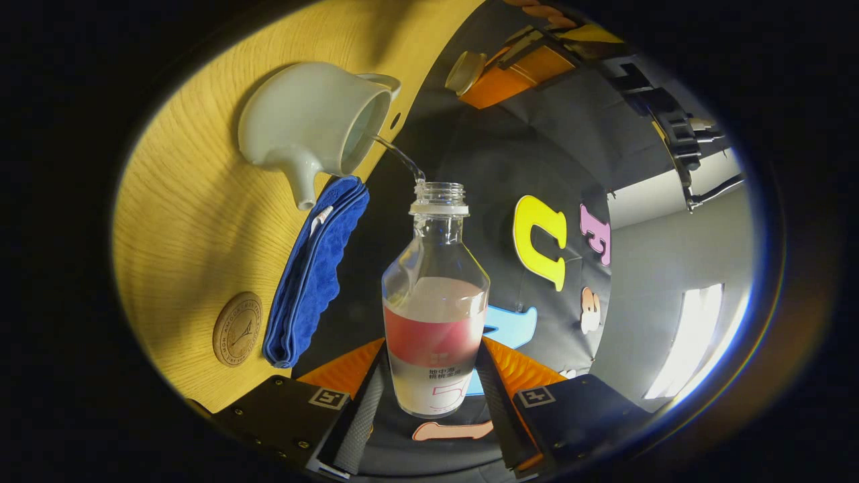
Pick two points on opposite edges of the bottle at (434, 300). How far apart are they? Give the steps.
Actual size ≈ 5.0 cm
Edges: (382, 300), (487, 300)
Size in the image = 487 - 382 = 105 px
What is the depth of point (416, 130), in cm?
51.5
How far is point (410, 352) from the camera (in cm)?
9.5
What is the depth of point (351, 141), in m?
0.110
